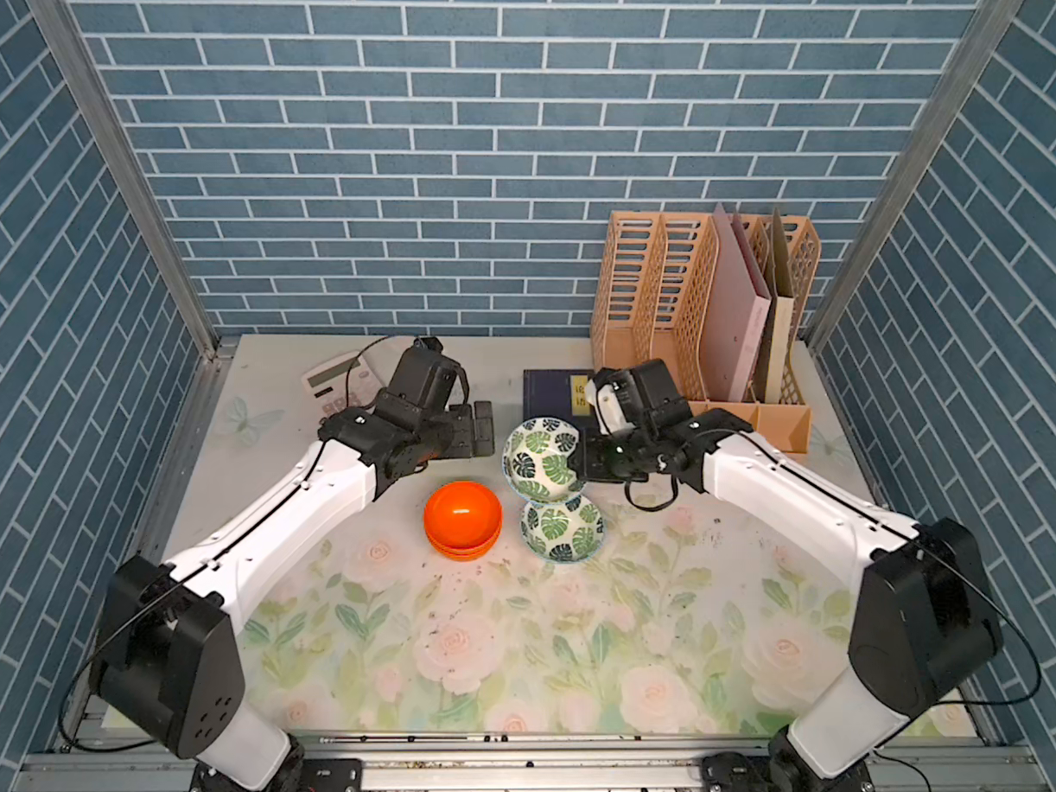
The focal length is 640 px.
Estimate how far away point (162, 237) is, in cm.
105.9
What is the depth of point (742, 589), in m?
0.924
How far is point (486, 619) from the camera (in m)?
0.894
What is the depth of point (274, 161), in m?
0.986
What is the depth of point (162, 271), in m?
1.108
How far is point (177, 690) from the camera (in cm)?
42.8
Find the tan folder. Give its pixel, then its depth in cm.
(779, 349), 94.8 cm
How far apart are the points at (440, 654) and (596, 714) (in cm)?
21.7
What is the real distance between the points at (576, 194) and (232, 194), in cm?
55.5
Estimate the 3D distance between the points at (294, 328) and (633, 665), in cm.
85.7
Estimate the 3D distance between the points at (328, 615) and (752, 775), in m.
0.574
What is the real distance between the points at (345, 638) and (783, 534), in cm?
59.2
